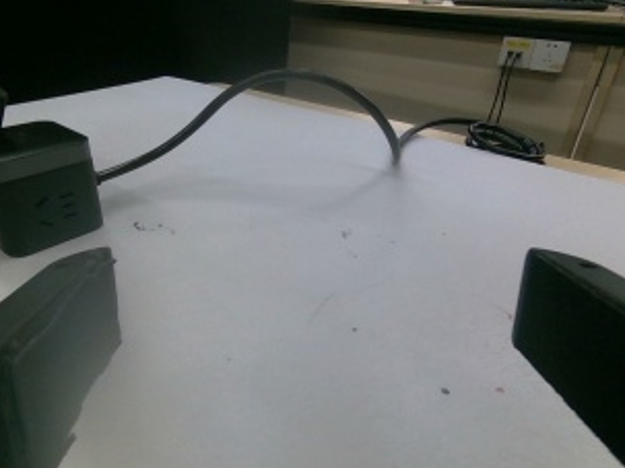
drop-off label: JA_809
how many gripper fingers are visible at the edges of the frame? Two gripper fingers are visible.
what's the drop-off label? The drop-off label is JA_809.
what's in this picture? A dark power strip with a black cable lies on a white tabletop, seen between two dark gripper fingers.
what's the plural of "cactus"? Cacti or cactuses
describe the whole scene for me A white table with a few dark marks fills most of the view, with a dark gripper finger on each side. A dark socket block sits at the left, and its cable arches across the table toward the back right. Behind the table there is a beige panel with wall outlets and a dark area at the upper left.
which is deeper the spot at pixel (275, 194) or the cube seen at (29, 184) The spot at pixel (275, 194) is farther.
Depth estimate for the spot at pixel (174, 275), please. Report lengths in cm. That's 23.5 centimeters.
